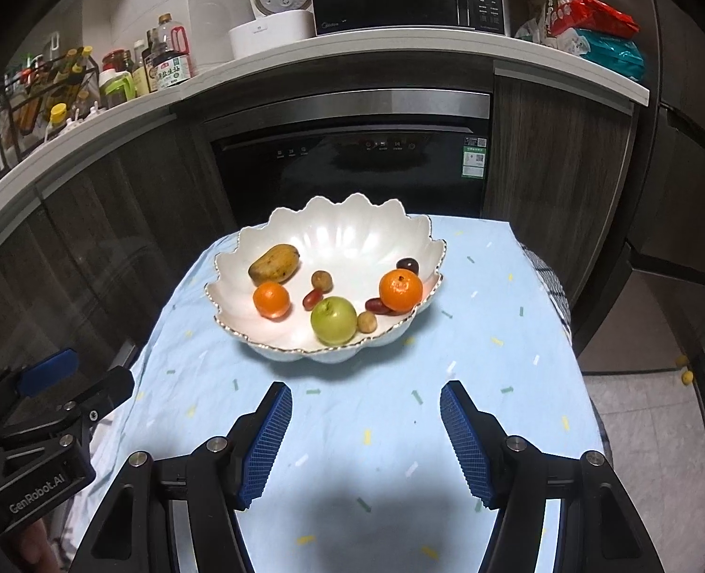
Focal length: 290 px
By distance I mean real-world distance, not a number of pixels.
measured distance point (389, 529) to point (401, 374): 0.149 metres
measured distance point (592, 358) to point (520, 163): 0.590 metres
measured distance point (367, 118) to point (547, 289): 0.422 metres
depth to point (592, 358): 0.611 metres
